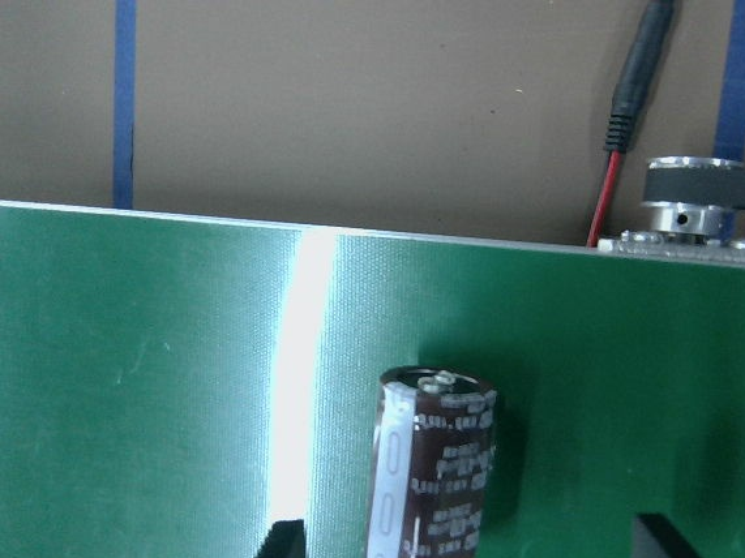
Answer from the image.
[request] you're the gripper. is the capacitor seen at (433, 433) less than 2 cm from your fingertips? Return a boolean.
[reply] false
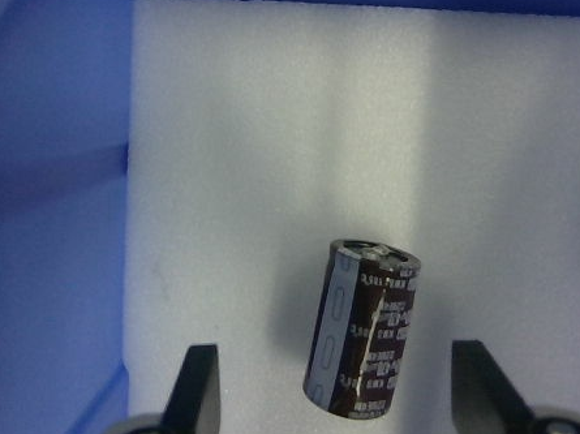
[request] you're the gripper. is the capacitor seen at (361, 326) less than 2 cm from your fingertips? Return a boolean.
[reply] false
